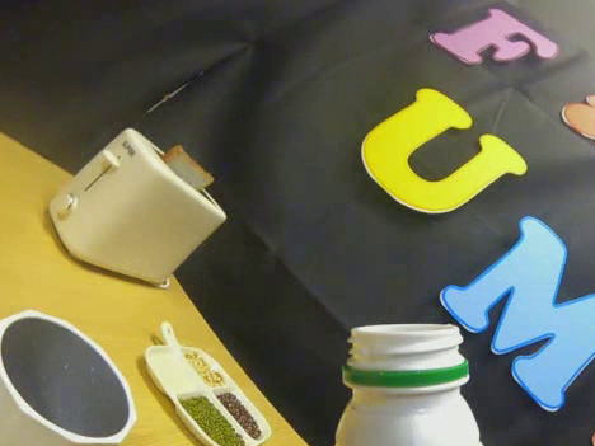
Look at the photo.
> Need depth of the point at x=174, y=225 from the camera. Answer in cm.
Roughly 51.5 cm
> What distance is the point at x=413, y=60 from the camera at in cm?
Roughly 85.3 cm
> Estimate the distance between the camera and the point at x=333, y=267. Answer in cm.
Roughly 74.3 cm
